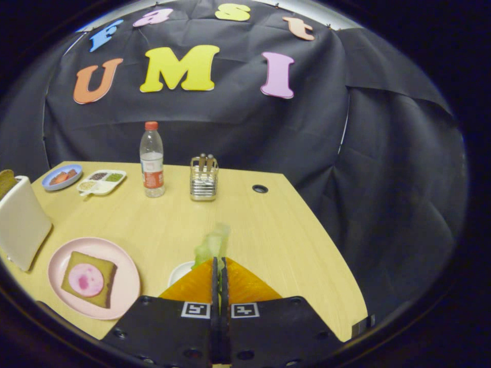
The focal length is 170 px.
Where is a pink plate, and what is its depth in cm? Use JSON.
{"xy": [126, 285], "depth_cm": 18.0}
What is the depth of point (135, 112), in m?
0.626
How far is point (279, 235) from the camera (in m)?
0.367
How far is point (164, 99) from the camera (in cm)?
62.2
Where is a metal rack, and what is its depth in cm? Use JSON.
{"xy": [204, 180], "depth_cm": 45.1}
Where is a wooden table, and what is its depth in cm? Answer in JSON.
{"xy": [252, 225], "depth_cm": 39.7}
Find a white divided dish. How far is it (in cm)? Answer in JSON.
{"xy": [102, 182], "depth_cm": 44.8}
